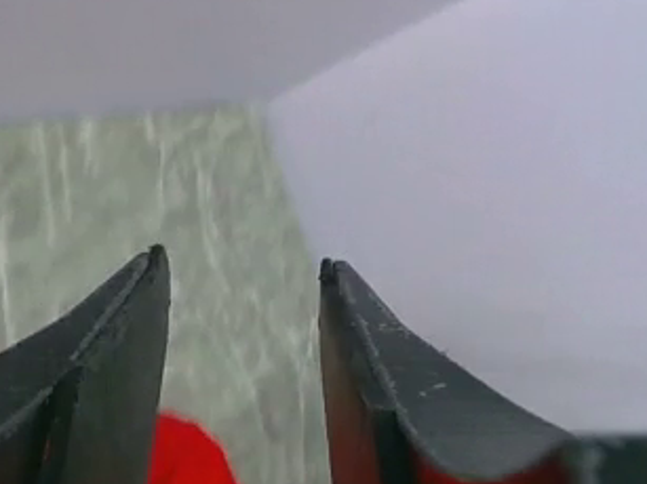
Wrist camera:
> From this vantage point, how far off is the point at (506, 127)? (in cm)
~73.1 centimeters
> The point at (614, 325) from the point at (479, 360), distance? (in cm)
~12.6 centimeters
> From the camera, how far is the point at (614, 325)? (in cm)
~72.2 centimeters
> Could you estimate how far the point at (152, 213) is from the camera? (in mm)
~636 millimeters
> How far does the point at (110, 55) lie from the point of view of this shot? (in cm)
~50.2 centimeters
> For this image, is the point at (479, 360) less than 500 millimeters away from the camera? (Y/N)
N
